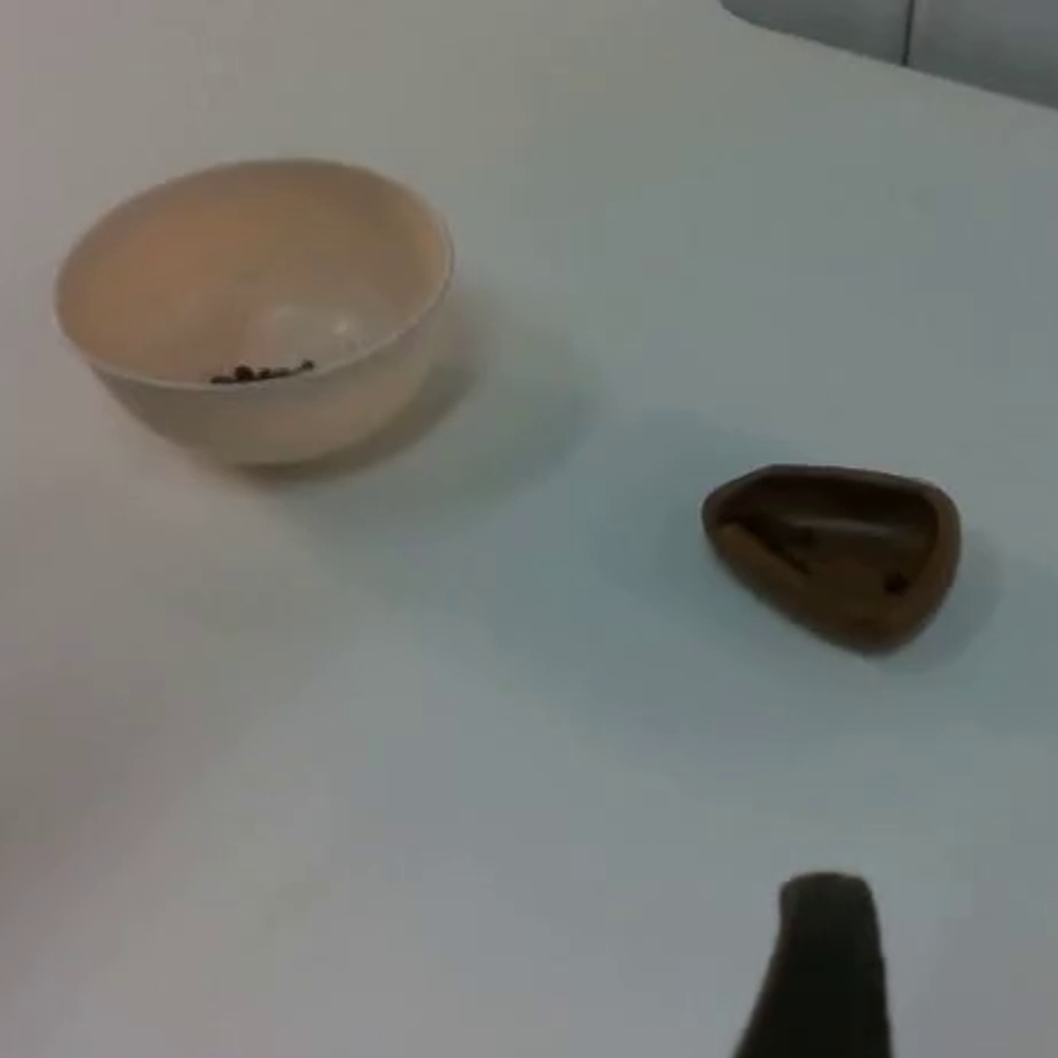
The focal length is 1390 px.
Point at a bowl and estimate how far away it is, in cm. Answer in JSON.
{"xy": [285, 274], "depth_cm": 59.3}
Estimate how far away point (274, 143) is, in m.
0.706
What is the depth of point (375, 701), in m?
0.475
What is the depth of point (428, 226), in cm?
55.0
